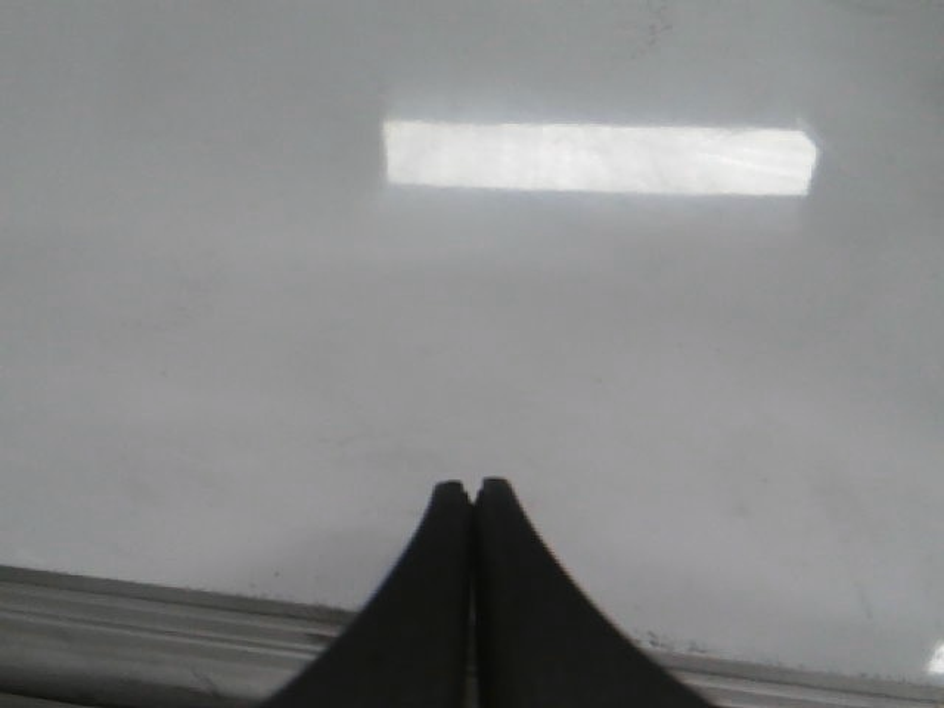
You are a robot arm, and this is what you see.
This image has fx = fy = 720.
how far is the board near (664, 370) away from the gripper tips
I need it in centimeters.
~6.6 centimeters.
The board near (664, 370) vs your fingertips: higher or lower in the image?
Higher.
